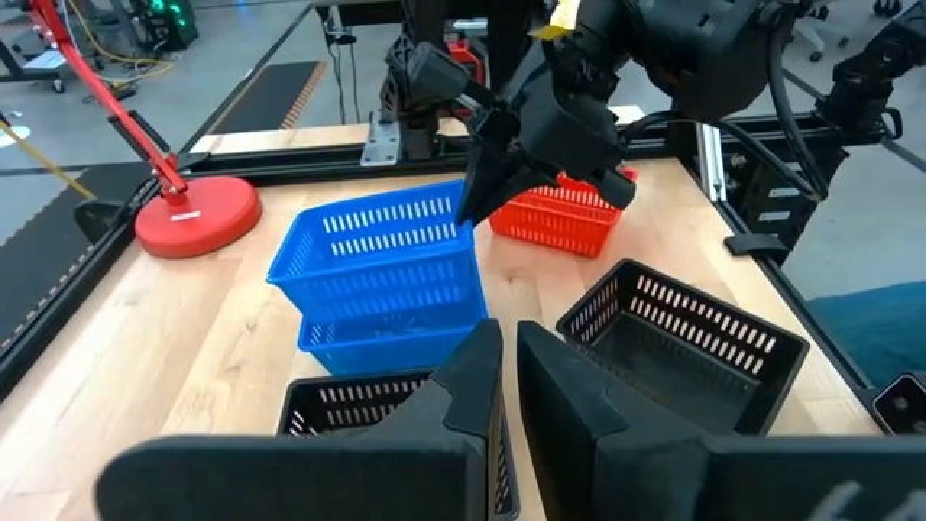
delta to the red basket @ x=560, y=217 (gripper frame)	Right: 8 cm, down: 6 cm, forward: 37 cm
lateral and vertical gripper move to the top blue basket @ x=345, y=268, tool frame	Left: 10 cm, down: 7 cm
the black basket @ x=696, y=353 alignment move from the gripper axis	Right: 19 cm, down: 15 cm
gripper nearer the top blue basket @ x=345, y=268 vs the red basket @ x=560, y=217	The top blue basket
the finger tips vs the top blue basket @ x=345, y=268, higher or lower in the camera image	Lower
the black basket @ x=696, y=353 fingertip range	35 cm
